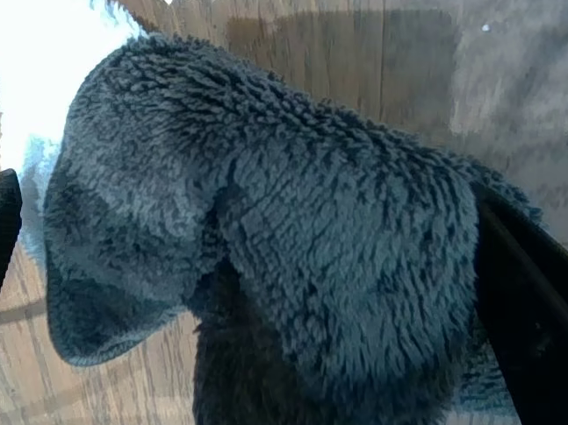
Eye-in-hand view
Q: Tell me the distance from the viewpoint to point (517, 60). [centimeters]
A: 14.2 cm.
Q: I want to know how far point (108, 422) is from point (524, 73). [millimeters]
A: 174 mm.
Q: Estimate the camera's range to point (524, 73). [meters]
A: 0.143 m.
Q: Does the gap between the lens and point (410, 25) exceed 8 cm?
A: Yes.
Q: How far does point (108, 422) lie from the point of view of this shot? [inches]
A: 8.0 in.
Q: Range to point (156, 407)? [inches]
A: 7.9 in.
